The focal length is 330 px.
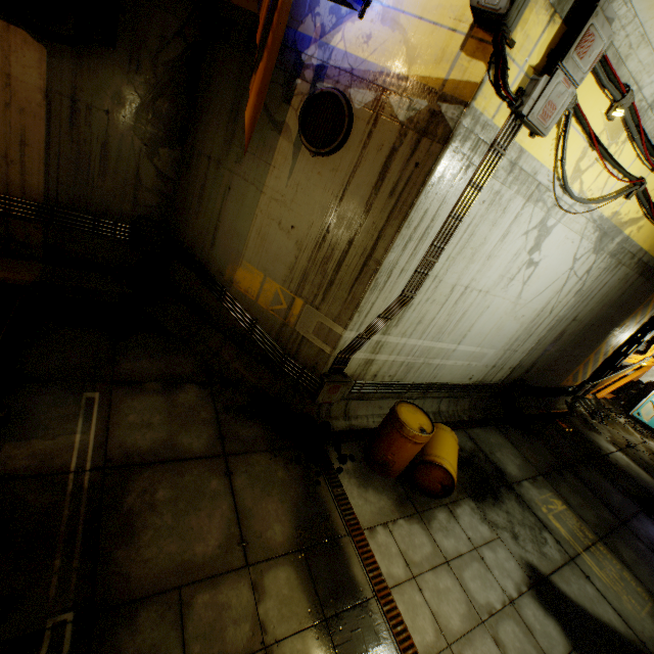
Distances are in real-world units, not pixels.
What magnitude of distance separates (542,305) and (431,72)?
561cm

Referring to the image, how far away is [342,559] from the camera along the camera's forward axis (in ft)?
14.4

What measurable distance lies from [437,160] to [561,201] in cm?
290

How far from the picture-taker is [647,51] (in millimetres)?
4230

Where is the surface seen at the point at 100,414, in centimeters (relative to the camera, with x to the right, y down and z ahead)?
(-319, 123, 461)

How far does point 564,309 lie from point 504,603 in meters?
6.31

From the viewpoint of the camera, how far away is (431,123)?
4.00m

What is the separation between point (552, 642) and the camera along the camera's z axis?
4656 millimetres

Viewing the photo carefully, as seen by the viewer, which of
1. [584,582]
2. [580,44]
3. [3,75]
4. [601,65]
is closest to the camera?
[580,44]

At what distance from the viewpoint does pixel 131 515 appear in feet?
12.4

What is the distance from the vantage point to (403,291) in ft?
17.1

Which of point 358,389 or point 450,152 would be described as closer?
point 450,152

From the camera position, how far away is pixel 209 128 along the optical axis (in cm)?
545

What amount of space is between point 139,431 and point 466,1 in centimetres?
663

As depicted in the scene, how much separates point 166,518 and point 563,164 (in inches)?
282

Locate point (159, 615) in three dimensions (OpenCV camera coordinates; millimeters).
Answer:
(-1636, 2826, 3201)

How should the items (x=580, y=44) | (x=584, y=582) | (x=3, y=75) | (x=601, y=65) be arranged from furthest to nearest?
(x=584, y=582) → (x=3, y=75) → (x=601, y=65) → (x=580, y=44)

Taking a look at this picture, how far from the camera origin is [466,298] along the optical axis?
606 cm

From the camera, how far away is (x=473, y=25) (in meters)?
3.59

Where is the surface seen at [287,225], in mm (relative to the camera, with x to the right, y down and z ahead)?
(-633, -1636, 5262)

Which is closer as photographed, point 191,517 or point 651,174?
point 191,517

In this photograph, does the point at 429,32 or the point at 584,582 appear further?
the point at 584,582

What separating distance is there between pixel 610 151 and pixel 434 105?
3457 millimetres
